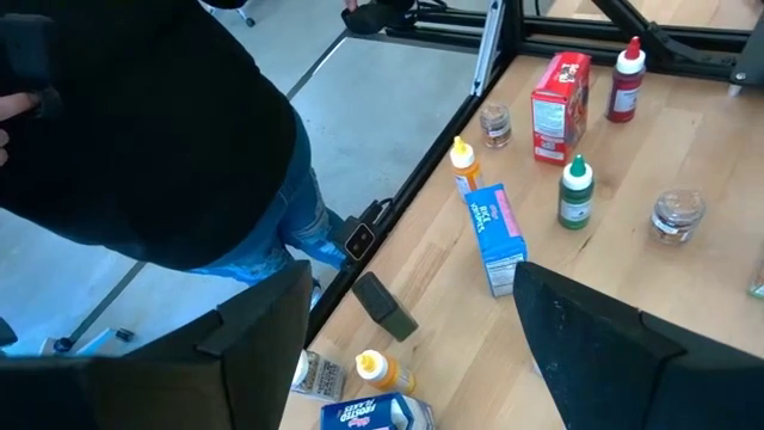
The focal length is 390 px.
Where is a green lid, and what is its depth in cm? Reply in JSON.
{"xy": [579, 165], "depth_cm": 38.8}
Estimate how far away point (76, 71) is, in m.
0.409
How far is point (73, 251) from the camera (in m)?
2.325
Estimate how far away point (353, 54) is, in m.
2.399
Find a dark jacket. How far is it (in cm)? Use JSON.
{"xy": [145, 174], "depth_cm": 50.5}
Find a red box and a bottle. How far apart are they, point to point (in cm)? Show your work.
Red box: pixel (561, 93), depth ≈ 42.6 cm
Bottle: pixel (629, 66), depth ≈ 45.2 cm
Offset in the image plane ≈ 10.2 cm
Depth offset = 45.2 - 42.6 = 2.6 cm
Total distance = sqrt(offset in the image plane^2 + depth offset^2) = sqrt(10.2^2 + 2.6^2) = 10.5 cm
